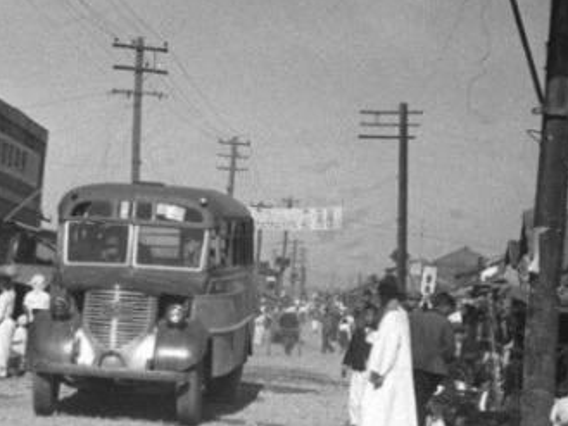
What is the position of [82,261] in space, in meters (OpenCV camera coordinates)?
(-2.70, 0.65, 17.49)

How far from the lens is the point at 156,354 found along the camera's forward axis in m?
16.2

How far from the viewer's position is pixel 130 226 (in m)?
17.6

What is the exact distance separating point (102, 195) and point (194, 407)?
3496mm

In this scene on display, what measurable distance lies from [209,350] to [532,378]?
6.73m

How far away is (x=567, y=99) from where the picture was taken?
11066 mm

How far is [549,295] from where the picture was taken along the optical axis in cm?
1118

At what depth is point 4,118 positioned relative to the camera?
1400 inches

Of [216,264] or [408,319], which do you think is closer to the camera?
[408,319]

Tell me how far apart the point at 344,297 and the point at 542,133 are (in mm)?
65725

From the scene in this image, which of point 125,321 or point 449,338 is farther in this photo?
point 125,321

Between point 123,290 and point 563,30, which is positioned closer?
point 563,30

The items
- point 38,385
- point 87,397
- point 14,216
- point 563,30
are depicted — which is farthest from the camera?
point 14,216

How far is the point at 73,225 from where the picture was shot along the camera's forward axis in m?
17.7

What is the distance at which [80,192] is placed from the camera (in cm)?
1788

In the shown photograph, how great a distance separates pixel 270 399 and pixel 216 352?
4.55 m

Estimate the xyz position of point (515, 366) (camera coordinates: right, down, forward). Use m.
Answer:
(3.35, 2.23, 19.69)

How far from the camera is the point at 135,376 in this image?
1604cm

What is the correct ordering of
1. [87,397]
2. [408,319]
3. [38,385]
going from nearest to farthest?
[408,319] < [38,385] < [87,397]

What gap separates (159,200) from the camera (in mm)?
17708

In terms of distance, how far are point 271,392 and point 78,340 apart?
25.6 ft

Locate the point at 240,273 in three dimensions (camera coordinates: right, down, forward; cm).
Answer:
(-67, 93, 2040)

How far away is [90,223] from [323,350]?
30.3 meters
